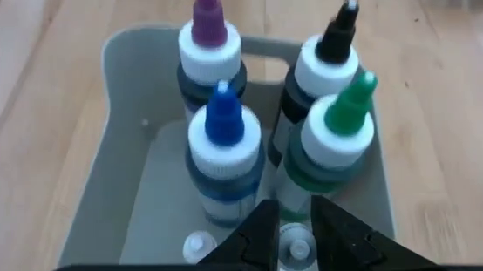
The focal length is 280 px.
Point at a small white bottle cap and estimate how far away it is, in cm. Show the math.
Position in the image: (210, 64)
Endpoints: (180, 53), (241, 53)
Size in pixels = 241 - 180 = 61 px
Actual size ≈ 2.6 cm
Depth = focal length × actual size / size in pixels = 280 × 2.6 / 61 = 11.9 cm
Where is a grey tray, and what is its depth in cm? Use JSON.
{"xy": [139, 213], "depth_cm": 18.1}
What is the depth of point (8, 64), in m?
0.22
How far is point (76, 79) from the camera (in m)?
0.22
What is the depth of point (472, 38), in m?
0.30
